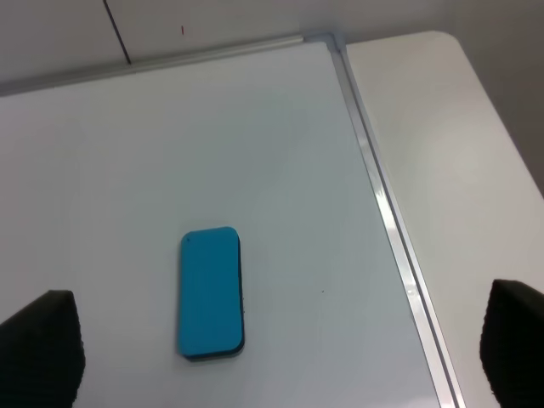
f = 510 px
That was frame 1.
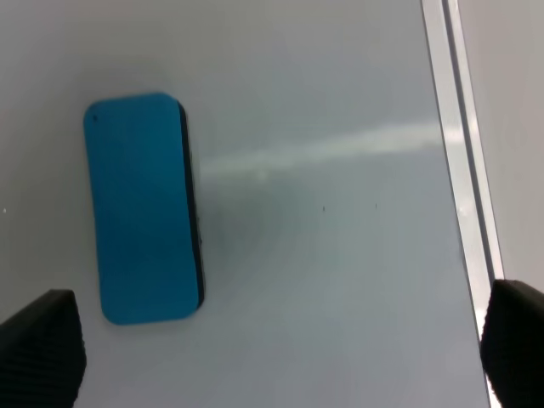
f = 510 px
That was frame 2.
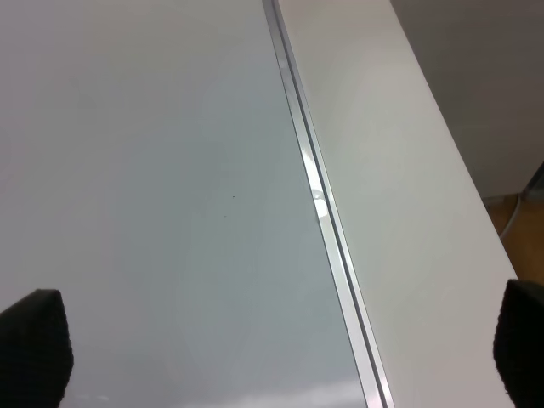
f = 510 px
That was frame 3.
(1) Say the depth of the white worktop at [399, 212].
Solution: Looks like 0.404 m.
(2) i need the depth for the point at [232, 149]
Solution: It's about 0.443 m away.
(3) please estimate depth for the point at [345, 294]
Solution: Estimated at 0.362 m.
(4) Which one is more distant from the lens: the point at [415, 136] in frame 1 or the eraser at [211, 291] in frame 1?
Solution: It's the point at [415, 136] in frame 1.
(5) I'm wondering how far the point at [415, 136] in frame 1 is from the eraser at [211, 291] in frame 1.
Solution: ~0.249 m
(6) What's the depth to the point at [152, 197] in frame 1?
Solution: It's 0.498 m away.
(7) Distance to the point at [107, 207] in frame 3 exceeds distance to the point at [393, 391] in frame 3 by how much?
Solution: About 0.083 m further away.
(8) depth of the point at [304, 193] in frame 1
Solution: Roughly 0.475 m from the viewpoint.
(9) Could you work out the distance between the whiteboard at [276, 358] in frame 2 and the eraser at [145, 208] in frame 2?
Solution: roughly 0.098 m
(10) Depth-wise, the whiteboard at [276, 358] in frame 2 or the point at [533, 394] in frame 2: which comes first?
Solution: Closer: the point at [533, 394] in frame 2
